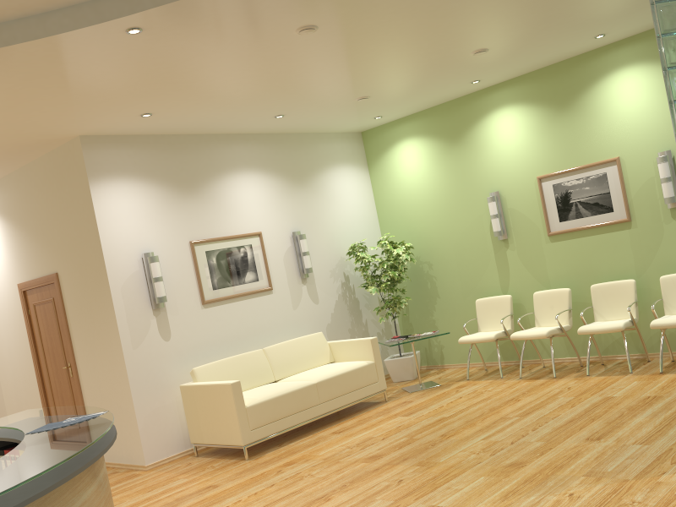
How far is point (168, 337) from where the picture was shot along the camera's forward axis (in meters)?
7.80

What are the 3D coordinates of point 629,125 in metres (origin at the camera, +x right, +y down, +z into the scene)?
(3.05, -1.34, 7.75)

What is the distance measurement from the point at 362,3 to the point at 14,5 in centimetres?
218

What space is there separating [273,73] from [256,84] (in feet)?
1.12

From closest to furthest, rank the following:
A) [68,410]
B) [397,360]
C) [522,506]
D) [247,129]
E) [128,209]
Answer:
[68,410] < [522,506] < [128,209] < [247,129] < [397,360]

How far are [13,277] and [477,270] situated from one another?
18.2 feet

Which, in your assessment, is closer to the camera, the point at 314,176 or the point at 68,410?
the point at 68,410

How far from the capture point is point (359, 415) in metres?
7.97

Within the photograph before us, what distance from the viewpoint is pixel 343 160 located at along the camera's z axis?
1003 cm

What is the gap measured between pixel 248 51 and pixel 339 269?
435 cm

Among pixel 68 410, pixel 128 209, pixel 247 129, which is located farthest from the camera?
pixel 247 129

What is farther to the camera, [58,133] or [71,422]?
[58,133]

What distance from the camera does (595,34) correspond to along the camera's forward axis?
7.26 metres

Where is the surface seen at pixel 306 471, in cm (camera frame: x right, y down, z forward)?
(-26, 180, 619)

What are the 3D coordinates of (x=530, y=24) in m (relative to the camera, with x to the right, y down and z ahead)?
(1.67, -1.98, 6.49)

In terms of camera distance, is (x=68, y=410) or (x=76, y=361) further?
(x=76, y=361)

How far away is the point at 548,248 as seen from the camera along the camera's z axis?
8.57m

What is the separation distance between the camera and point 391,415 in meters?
7.66

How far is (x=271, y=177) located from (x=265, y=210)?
1.46ft

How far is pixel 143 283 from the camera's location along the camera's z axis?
769 centimetres

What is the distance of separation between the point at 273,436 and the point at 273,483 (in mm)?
1233

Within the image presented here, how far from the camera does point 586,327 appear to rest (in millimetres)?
7606

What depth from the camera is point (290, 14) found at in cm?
512
